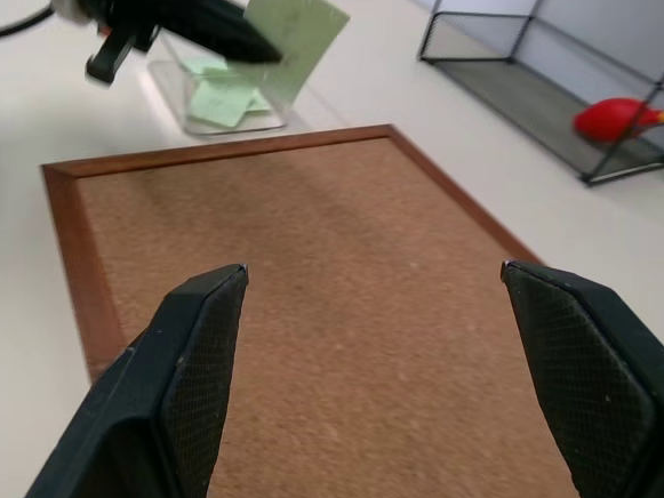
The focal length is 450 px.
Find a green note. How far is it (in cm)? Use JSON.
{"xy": [293, 16], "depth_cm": 25.8}
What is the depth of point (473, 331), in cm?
26.1
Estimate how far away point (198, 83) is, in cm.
41.2
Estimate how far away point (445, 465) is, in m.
0.200
